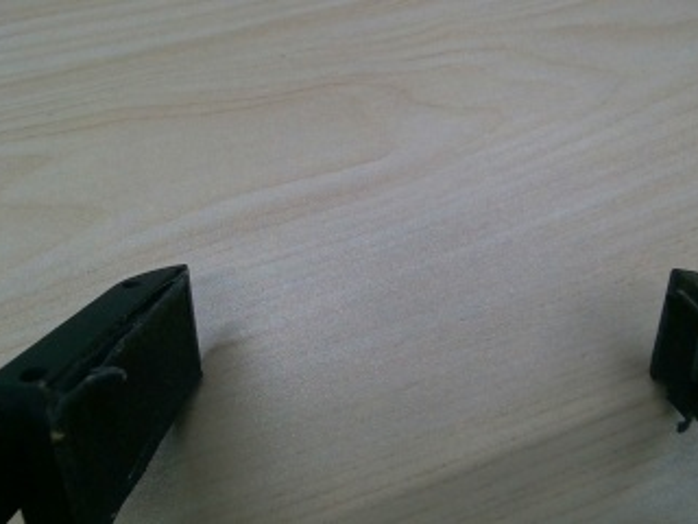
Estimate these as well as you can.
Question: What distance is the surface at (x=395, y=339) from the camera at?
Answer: 9.9 cm

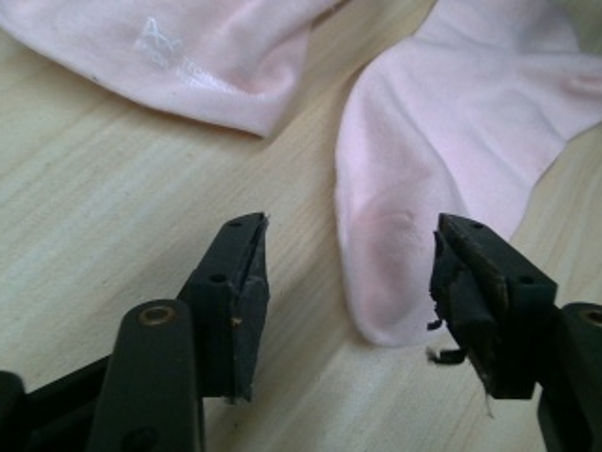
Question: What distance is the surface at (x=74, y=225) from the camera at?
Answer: 11.6 cm

